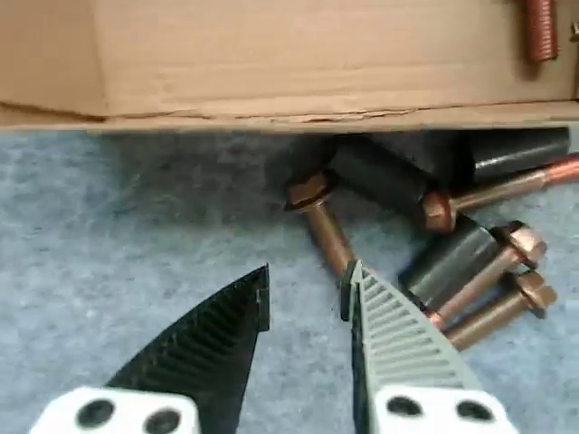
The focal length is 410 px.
What's the distance between pixel (x=545, y=344) and pixel (x=182, y=371)?
(A) 9.0 cm
(B) 14.8 cm
-> (B) 14.8 cm
What's the distance between pixel (x=343, y=33) and pixel (x=541, y=164)?
(A) 12.8 cm
(B) 7.5 cm
(C) 22.0 cm
-> (B) 7.5 cm
What's the distance between pixel (x=236, y=193) and pixel (x=288, y=410)?
(A) 14.1 cm
(B) 35.2 cm
(C) 8.9 cm
(D) 22.3 cm
-> (C) 8.9 cm
does pixel (x=383, y=57) sit closer to the lens than pixel (x=288, y=410) does
(A) Yes
(B) No
-> (A) Yes
farther from camera: pixel (x=182, y=371) than pixel (x=545, y=344)?
(A) Yes
(B) No
-> (B) No
how far away is pixel (x=343, y=33) from the camera in this shot
(A) 48.2 cm
(B) 6.5 cm
(C) 24.7 cm
(D) 12.7 cm
-> (D) 12.7 cm
Camera distance of pixel (x=236, y=193)?
(A) 29.8 cm
(B) 3.1 cm
(C) 6.6 cm
(D) 14.0 cm
-> (D) 14.0 cm
What is the depth value of pixel (x=541, y=164)?
(A) 13.1 cm
(B) 7.1 cm
(C) 44.3 cm
(D) 24.1 cm
-> (A) 13.1 cm
